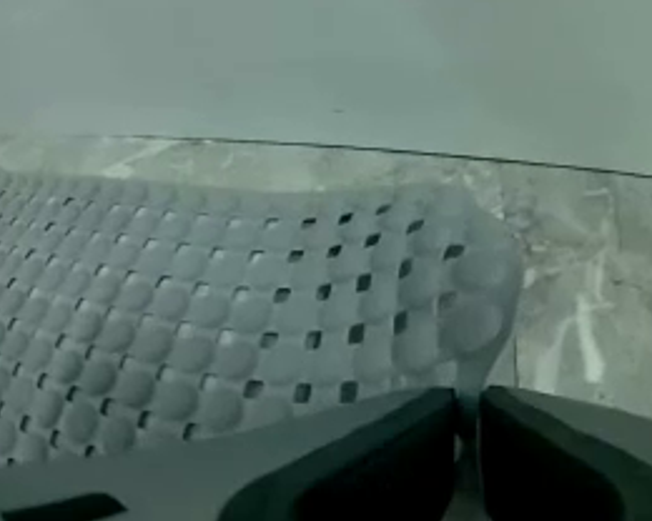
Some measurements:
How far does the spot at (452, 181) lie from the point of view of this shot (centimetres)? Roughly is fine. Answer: 26 cm.
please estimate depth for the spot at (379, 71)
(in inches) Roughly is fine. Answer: 9 in.
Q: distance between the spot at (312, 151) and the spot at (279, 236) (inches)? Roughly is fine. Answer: 5 in.
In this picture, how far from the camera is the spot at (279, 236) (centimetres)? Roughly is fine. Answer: 21 cm.
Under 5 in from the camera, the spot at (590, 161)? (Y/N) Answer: N.
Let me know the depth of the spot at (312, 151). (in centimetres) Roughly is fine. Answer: 31 cm.
